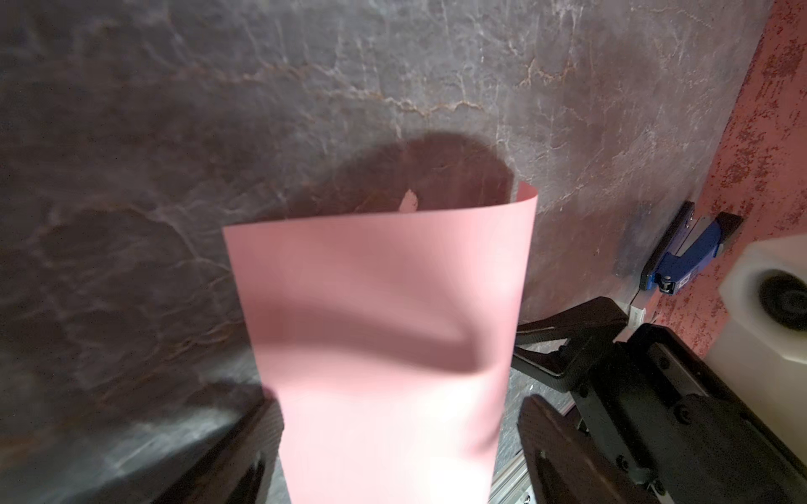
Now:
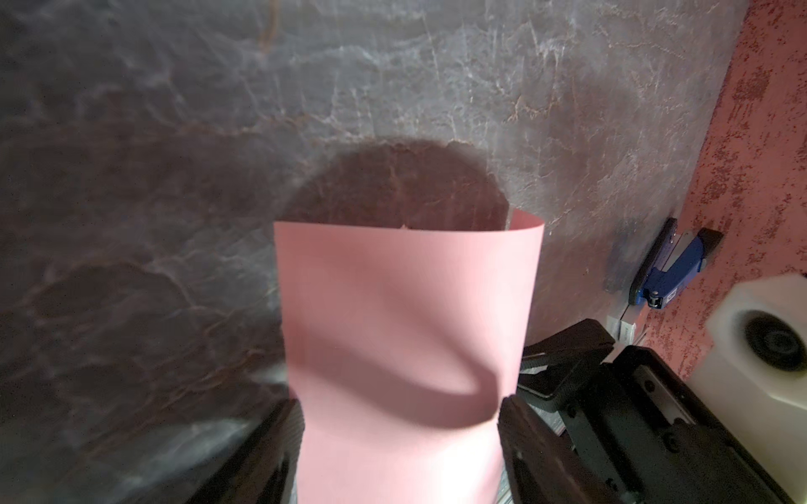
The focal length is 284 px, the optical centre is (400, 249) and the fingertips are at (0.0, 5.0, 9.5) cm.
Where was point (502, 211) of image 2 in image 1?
[510, 181]
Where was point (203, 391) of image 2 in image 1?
[209, 344]
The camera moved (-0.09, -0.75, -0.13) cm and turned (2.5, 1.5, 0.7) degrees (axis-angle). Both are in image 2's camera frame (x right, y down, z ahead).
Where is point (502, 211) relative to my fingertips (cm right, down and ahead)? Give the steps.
Match in image 1: (510, 181)
Lens distortion: small, but non-square pixels can throw off triangulation
Estimated depth ≈ 14.7 cm
Right of the camera ≈ 5.3 cm
Down from the camera ≈ -1.8 cm
From the fingertips = (right, down, depth) − fingertips = (5.3, -1.8, 14.7) − (0.0, 5.0, 9.5) = (5.3, -6.8, 5.2) cm
Between the fingers? no
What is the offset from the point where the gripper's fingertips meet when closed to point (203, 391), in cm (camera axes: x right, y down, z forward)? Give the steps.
Match in image 1: (209, 344)
Lens distortion: small, but non-square pixels can throw off triangulation
Estimated depth ≈ 7.7 cm
Right of the camera ≈ -5.4 cm
Down from the camera ≈ 3.6 cm
From the fingertips = (right, down, depth) − fingertips = (-5.4, 3.6, 7.7) − (0.0, 5.0, 9.5) = (-5.4, -1.4, -1.8) cm
Between the fingers? no
